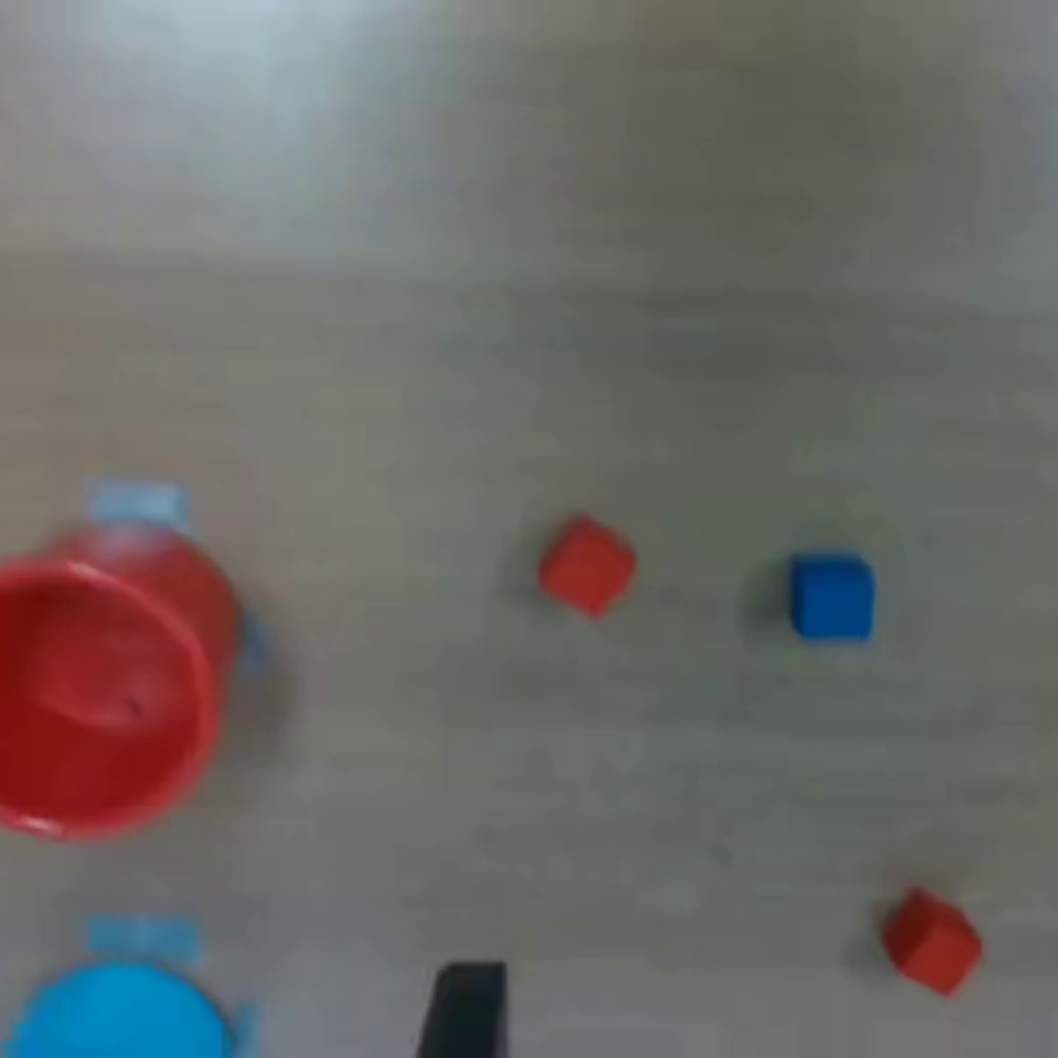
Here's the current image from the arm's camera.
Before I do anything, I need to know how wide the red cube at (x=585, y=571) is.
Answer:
approx. 2.9 cm
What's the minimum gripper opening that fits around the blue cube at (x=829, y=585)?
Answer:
approx. 2.9 cm
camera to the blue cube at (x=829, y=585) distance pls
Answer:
approx. 48.1 cm
